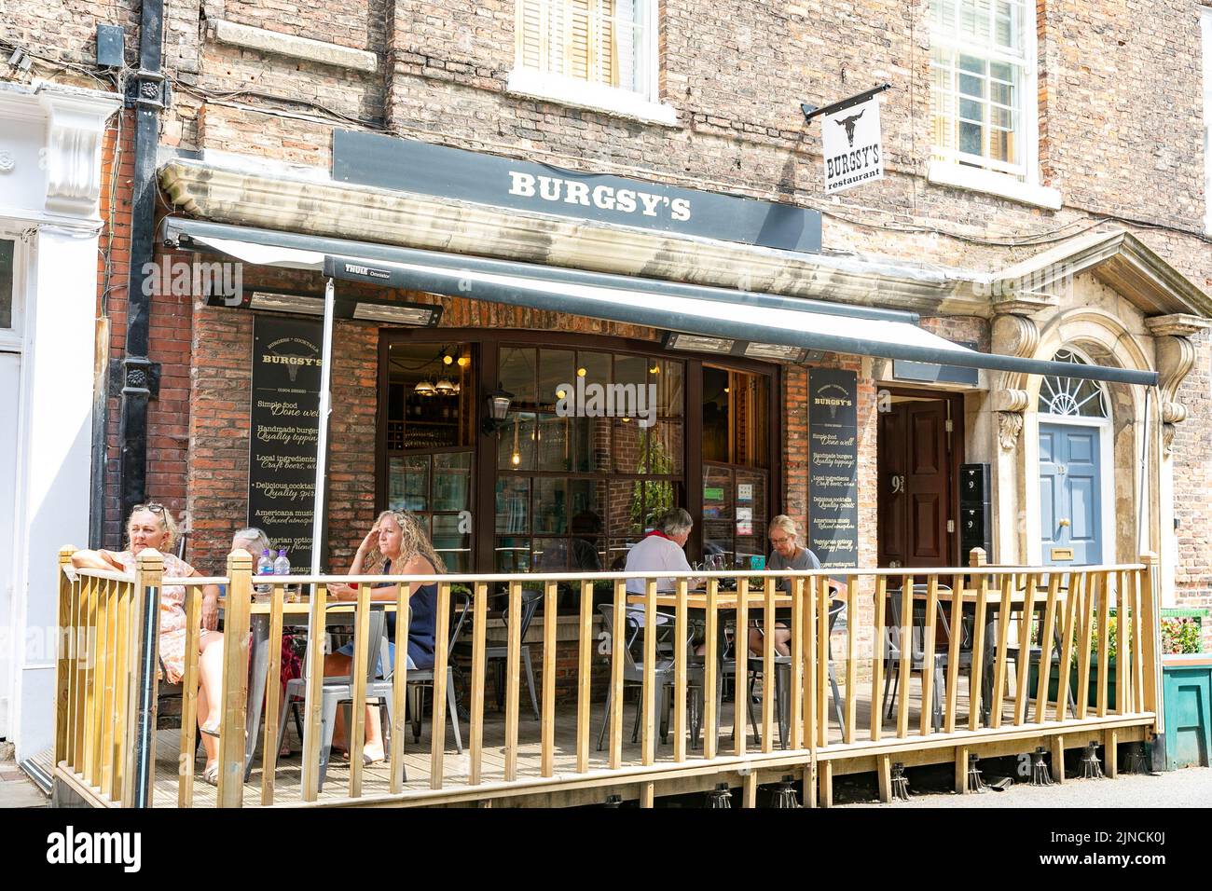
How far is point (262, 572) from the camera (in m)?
6.797
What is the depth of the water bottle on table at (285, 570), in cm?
685.5
